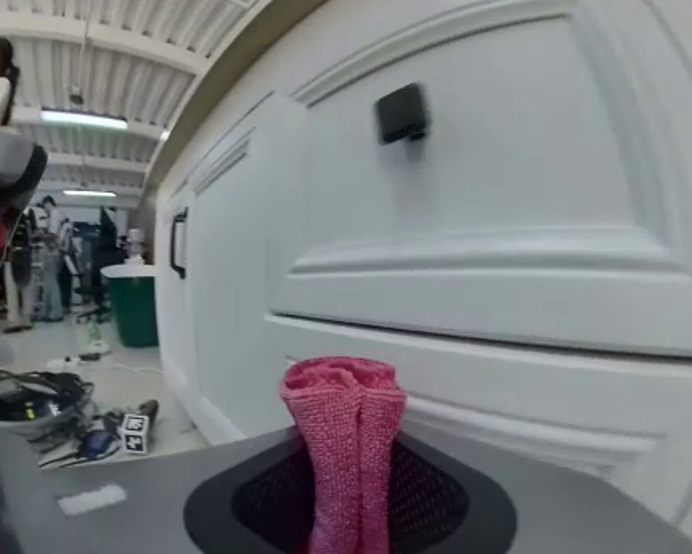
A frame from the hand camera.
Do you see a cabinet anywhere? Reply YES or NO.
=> YES.
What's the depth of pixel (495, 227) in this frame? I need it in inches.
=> Close to 3.9in.
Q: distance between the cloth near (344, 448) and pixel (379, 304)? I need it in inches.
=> It's about 3.0in.
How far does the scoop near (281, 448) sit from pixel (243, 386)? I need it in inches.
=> I can't find the scoop in this picture.
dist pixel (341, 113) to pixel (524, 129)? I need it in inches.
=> approx 4.9in
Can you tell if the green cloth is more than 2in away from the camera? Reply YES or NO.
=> I can't see the green cloth here.
